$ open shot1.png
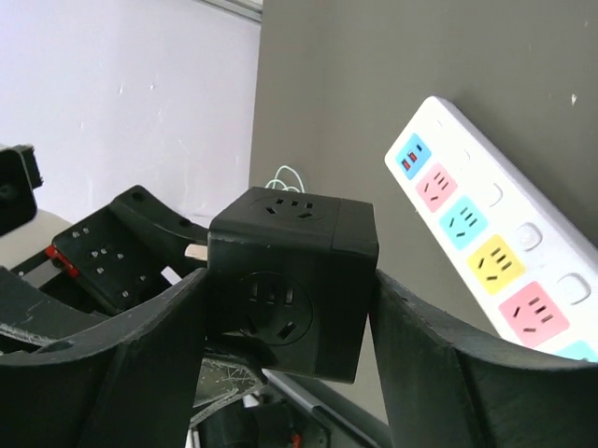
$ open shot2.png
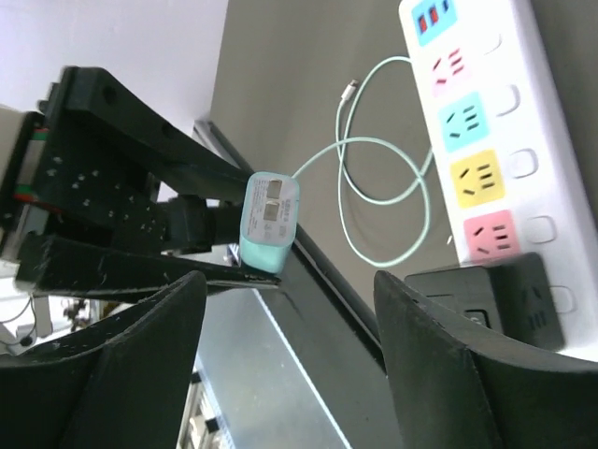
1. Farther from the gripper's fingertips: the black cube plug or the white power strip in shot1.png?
white power strip
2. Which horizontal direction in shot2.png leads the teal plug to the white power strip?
right
